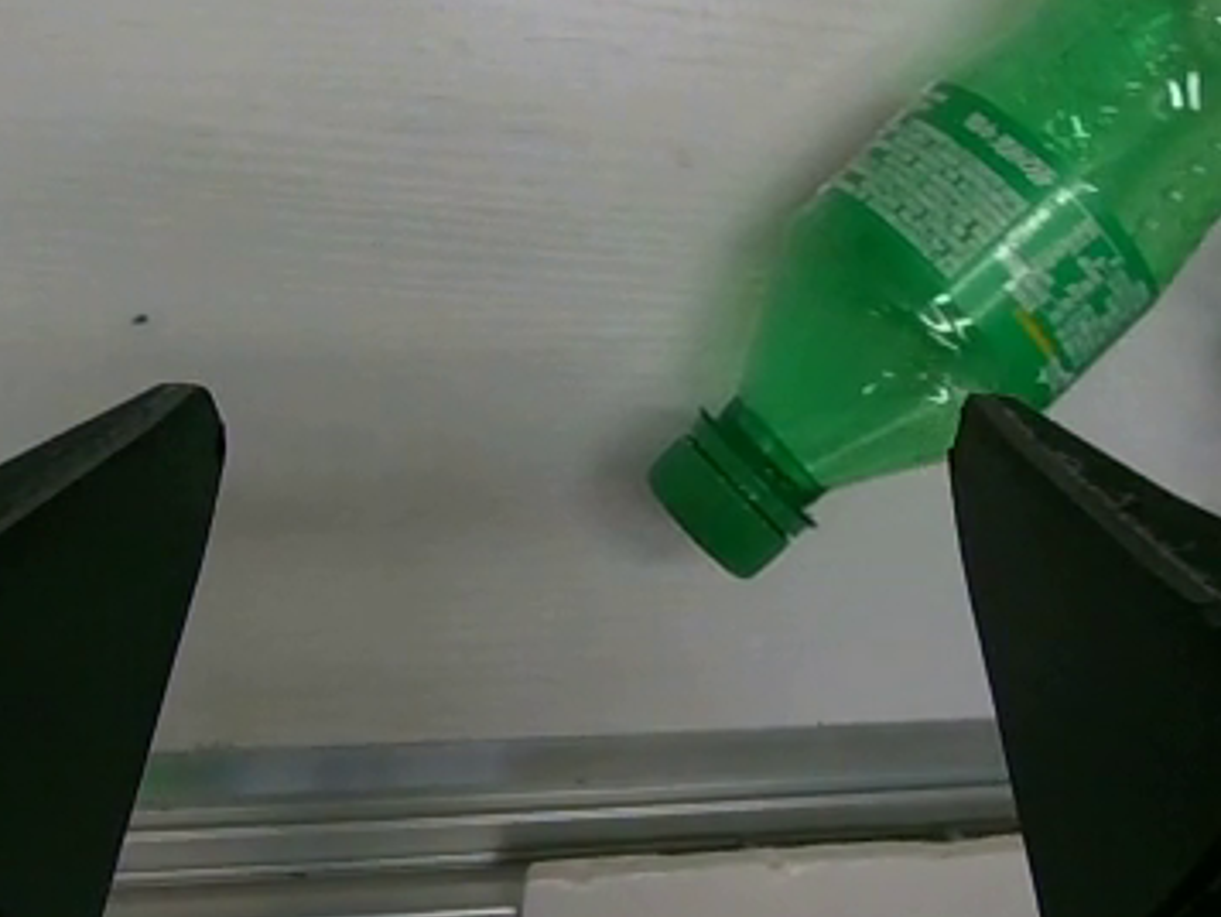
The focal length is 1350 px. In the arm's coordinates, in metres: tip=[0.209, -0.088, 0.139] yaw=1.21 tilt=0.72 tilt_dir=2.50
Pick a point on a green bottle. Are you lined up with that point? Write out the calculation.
Green bottle: at (1014, 220)
Spot straight below the gripper: (456, 233)
Gap right in the picture ≈ 0.090 m
Gap up in the picture ≈ 0.008 m
Picture right, in the arm's axes = (cos(yaw), sin(yaw)) = (cos(1.21), sin(1.21)) = (0.353, 0.936)
Picture up, in the arm's axes = (-sin(yaw), cos(yaw)) = (-0.936, 0.353)
Move = gap right × picture right + gap up × picture up = 0.090 × (0.353, 0.936) + 0.008 × (-0.936, 0.353) = (0.024, 0.087) m
Target = tip + move = (0.209, -0.088) + (0.024, 0.087) = (0.233, -0.001) m
Length of the move = √(0.024² + 0.087²) = 0.090 m
Lined up (within 0.02 m)? 0.090 ≥ 0.02, so no
